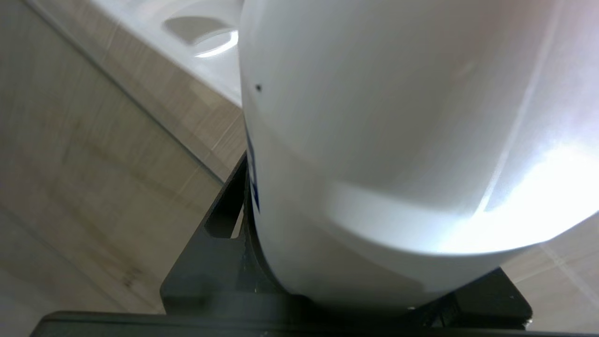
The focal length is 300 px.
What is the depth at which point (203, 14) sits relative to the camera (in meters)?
0.235

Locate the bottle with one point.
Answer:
(397,140)
